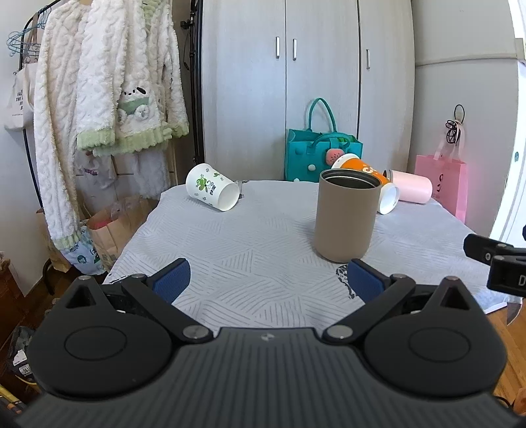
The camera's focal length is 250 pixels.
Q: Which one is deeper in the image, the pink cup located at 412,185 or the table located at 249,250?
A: The pink cup lies farther out.
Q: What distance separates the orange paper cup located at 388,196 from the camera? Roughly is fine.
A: Roughly 40 cm.
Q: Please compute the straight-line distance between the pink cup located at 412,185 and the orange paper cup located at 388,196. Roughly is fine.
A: Close to 10 cm.
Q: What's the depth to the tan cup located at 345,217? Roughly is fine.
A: Estimated at 26 cm.
